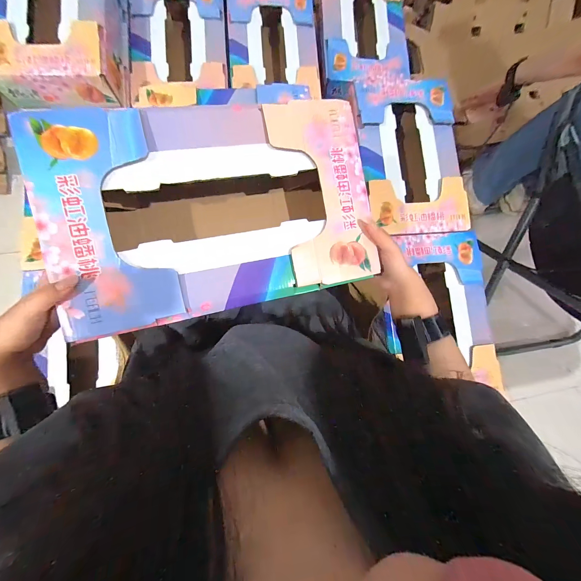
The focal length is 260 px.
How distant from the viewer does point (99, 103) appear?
65.1 cm

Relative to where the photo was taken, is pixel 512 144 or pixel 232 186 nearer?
pixel 232 186

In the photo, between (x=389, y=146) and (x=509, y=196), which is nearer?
(x=389, y=146)

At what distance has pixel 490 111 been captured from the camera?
2.553 feet

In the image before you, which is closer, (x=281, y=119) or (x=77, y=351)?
(x=281, y=119)

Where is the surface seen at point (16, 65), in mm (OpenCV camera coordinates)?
(-594, -488, 567)

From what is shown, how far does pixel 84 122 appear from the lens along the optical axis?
0.283 m

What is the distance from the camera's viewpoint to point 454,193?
63.2cm

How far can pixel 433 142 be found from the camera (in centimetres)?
63.7

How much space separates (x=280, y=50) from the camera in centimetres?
78.0

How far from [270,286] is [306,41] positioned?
82.2 cm

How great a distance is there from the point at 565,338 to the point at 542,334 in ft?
0.327

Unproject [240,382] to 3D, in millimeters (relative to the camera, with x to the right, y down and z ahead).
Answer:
(-42, 78, 219)

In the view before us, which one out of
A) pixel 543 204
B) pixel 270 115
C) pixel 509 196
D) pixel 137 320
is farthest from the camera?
pixel 509 196

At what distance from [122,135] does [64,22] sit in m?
0.615

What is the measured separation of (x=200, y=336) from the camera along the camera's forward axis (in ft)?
1.337

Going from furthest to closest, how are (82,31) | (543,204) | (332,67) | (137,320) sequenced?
(332,67) → (543,204) → (82,31) → (137,320)

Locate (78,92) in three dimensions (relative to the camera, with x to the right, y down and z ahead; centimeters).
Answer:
(-49.5, -46.3, 61.0)

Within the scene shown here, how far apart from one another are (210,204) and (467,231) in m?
0.595

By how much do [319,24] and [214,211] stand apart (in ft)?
2.525

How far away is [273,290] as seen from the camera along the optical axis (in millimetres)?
347

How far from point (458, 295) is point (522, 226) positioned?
276mm

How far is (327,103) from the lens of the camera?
1.154ft
